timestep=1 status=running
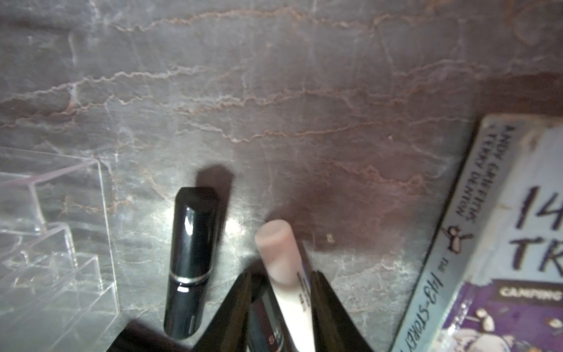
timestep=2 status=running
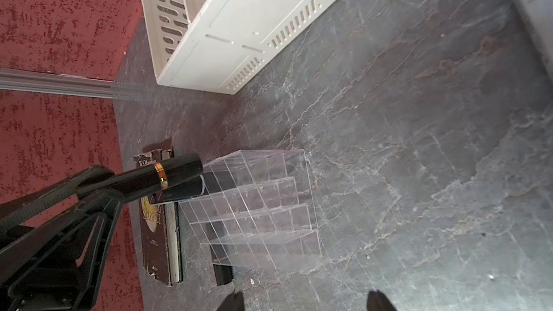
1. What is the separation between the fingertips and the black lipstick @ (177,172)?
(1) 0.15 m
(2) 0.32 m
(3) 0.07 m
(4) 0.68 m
1
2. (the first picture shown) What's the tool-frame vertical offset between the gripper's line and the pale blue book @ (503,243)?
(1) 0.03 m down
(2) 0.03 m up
2
